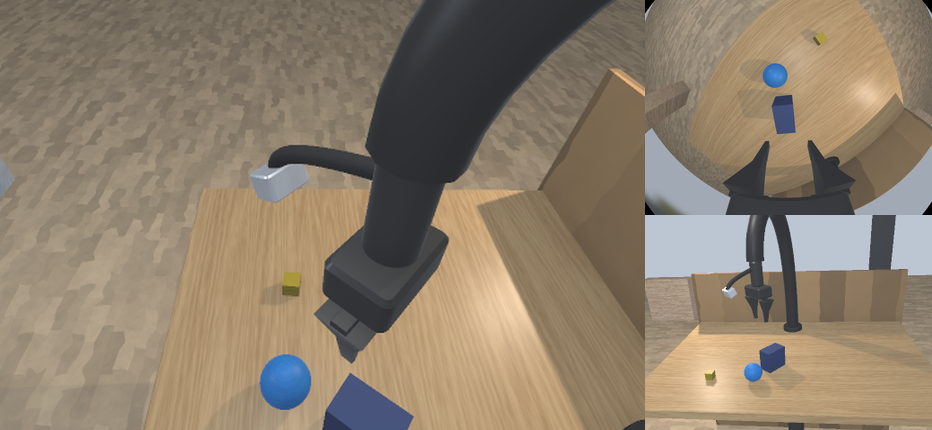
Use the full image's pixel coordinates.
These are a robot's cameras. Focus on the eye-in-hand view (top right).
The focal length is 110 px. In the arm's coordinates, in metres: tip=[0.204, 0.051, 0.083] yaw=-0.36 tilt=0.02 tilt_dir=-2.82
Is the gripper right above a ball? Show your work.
Ball: at (775, 75)
Spot straight below the gripper: (788, 109)
Gap right in the picture ≈ -0.029 m
Gap up in the picture ≈ 0.077 m
Picture right, in the arm's axes = (cos(yaw), sin(yaw)) = (cos(-0.36), sin(-0.36)) = (0.936, -0.352)
Picture up, in the arm's axes = (-sin(yaw), cos(yaw)) = (0.352, 0.936)
Move = gap right × picture right + gap up × picture up = -0.029 × (0.936, -0.352) + 0.077 × (0.352, 0.936) = (0.000, 0.082) m
Target = tip + move = (0.204, 0.051) + (0.000, 0.082) = (0.204, 0.133) m
Length of the move = √(0.000² + 0.082²) = 0.082 m
Lined up (within 0.02 m)? 0.082 ≥ 0.02, so no
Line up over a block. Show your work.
Block: at (783, 114)
Spot straight below the gripper: (788, 109)
Gap right in the picture ≈ -0.012 m
Gap up in the picture ≈ -0.014 m
Picture right, in the arm's axes = (cos(yaw), sin(yaw)) = (cos(-0.36), sin(-0.36)) = (0.936, -0.352)
Picture up, in the arm's axes = (-sin(yaw), cos(yaw)) = (0.352, 0.936)
Move = gap right × picture right + gap up × picture up = -0.012 × (0.936, -0.352) + (-0.014) × (0.352, 0.936) = (-0.016, -0.009) m
Target = tip + move = (0.204, 0.051) + (-0.016, -0.009) = (0.188, 0.042) m
Length of the move = √((-0.016)² + (-0.009)²) = 0.018 m
Lined up to begin with (within 0.02 m)? 0.018 < 0.02, so yes
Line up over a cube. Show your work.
Cube: at (820, 38)
Spot straight below the gripper: (788, 109)
Gap right in the picture ≈ 0.084 m
Gap up in the picture ≈ 0.172 m
Picture right, in the arm's axes = (cos(yaw), sin(yaw)) = (cos(-0.36), sin(-0.36)) = (0.936, -0.352)
Picture up, in the arm's axes = (-sin(yaw), cos(yaw)) = (0.352, 0.936)
Move = gap right × picture right + gap up × picture up = 0.084 × (0.936, -0.352) + 0.172 × (0.352, 0.936) = (0.139, 0.131) m
Target = tip + move = (0.204, 0.051) + (0.139, 0.131) = (0.343, 0.182) m
Length of the move = √(0.139² + 0.131²) = 0.191 m
Lined up to begin with (within 0.02 m)? 0.191 ≥ 0.02, so no
